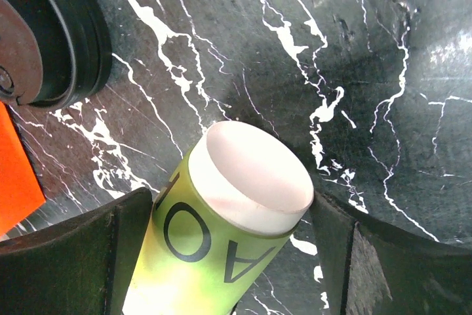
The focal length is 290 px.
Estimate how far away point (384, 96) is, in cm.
13.0
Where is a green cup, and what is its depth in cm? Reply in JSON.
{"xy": [233, 201], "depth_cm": 11.3}
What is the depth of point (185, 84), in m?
0.164
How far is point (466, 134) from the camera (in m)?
0.127
